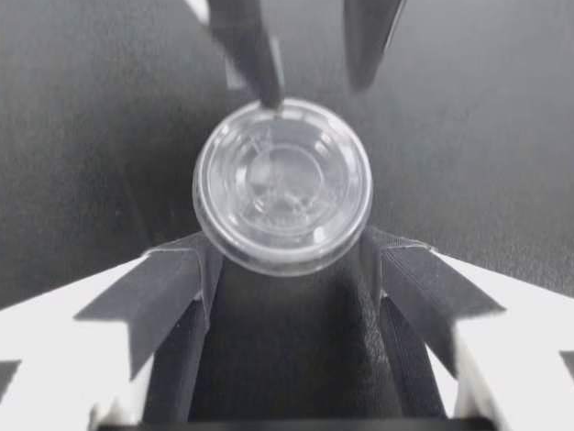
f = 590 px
Input: Determine whether the spot at pixel [500, 226] is positioned farther from the camera than the spot at pixel [562, 16].
(A) No
(B) Yes
Output: (A)
Input: For this image, determine the depth of the spot at pixel [191, 86].
(A) 4.1 in
(B) 7.0 in
Output: (B)
Input: I want to know how far the spot at pixel [194, 151] is from the camera.
(A) 23.0 in
(B) 12.5 in
(C) 6.8 in
(D) 42.3 in
Output: (C)
